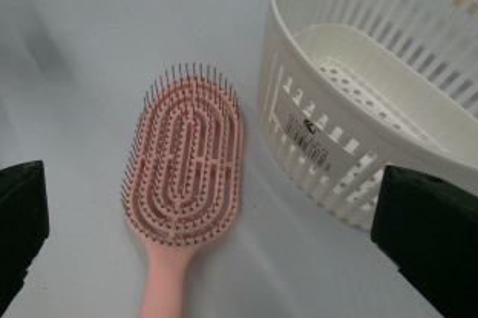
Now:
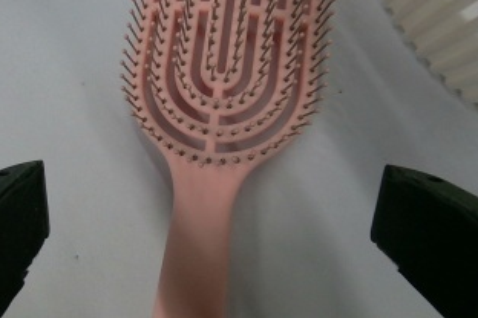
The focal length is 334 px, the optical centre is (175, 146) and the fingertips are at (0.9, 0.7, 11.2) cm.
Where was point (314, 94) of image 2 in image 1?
[237, 206]
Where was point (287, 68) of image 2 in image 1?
[219, 190]
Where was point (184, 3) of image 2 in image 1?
[158, 155]
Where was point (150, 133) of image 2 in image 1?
[135, 228]
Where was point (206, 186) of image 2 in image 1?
[169, 259]
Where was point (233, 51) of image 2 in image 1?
[187, 180]
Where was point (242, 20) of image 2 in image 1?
[192, 164]
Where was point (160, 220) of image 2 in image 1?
[139, 294]
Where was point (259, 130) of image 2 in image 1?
[202, 226]
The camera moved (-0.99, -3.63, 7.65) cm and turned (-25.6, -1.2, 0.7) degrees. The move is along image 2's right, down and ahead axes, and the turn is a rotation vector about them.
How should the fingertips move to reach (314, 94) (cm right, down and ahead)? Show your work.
In image 1: (237, 206)
Lens distortion: small
Corrected for the turn = (237, 206) rotated by (25.6, 1.2, -0.7) degrees = (246, 53)
Parallax in x = 246 - 314 = -68 px
Pixels from centre = 246 - 175 = 71 px
Depth = (focal length × move right - pixels from centre × move ahead) / parallax = (334 × (-0.99) - 71 × 7.65) / (-68) = (-330.66 - 543.15) / (-68) = -873.81 / (-68) = 12.9 cm
Right of the camera = (x - centre x) × depth / focal length = (314 - 175) × 12.9 / 334 = 5.4 cm
Down from the camera = (y - centre y) × depth / focal length = (94 - 146) × 12.9 / 334 = -2.0 cm
Offset = (right, down, depth) - fingertips = (5.4, -2.0, 12.9) - (0.9, 0.7, 11.2) = (4.5, -2.7, 1.7) cm
Would the fingertips close on that exact spot? no
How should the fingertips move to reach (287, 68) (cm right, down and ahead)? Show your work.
In image 1: (219, 190)
Lens distortion: small
Corrected for the turn = (219, 190) rotated by (25.6, 1.2, -0.7) degrees = (228, 36)
Parallax in x = 228 - 287 = -59 px
Pixels from centre = 228 - 175 = 53 px
Depth = (focal length × move right - pixels from centre × move ahead) / parallax = (334 × (-0.99) - 53 × 7.65) / (-59) = (-330.66 - 405.45) / (-59) = -736.11 / (-59) = 12.5 cm
Right of the camera = (x - centre x) × depth / focal length = (287 - 175) × 12.5 / 334 = 4.2 cm
Down from the camera = (y - centre y) × depth / focal length = (68 - 146) × 12.5 / 334 = -2.9 cm
Offset = (right, down, depth) - fingertips = (4.2, -2.9, 12.5) - (0.9, 0.7, 11.2) = (3.3, -3.6, 1.3) cm
Would the fingertips close on that exact spot? no
